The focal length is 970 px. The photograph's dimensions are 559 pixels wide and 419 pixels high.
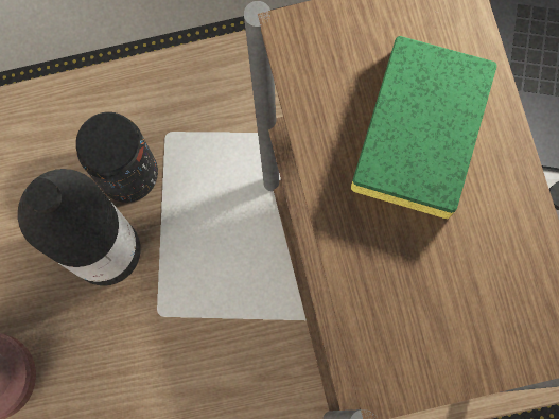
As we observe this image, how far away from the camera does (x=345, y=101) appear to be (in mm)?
670

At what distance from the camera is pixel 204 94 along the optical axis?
4.001 feet

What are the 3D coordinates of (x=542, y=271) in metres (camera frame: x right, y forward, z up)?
(0.171, 0.644, -0.040)

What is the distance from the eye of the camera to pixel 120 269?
111.9cm

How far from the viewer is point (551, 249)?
2.123 feet

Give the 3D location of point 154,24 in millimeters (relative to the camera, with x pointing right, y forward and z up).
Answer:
(-255, 1970, 376)

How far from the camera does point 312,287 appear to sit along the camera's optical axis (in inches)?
35.46

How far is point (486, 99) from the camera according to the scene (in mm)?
641

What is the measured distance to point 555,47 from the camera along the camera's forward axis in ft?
3.971

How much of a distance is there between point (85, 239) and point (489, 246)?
43.7cm

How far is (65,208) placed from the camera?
902 millimetres

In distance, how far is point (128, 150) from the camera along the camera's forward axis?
1055mm

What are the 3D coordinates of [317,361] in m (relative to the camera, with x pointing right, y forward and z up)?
(0.044, 1.140, -0.177)
